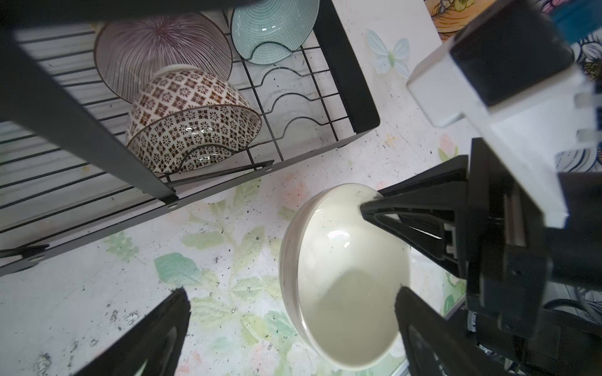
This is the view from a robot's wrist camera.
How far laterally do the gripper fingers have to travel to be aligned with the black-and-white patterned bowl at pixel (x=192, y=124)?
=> Left 112 mm.
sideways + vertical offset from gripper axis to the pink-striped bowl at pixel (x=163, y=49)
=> Left 138 mm / up 105 mm.
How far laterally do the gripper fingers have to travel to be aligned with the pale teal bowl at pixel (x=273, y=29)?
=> Left 24 mm.
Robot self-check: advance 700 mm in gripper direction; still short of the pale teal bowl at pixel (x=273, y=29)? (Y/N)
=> N.
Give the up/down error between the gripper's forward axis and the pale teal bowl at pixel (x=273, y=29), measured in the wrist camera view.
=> Up 133 mm.
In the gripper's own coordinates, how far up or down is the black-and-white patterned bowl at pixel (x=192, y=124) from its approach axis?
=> Up 35 mm.
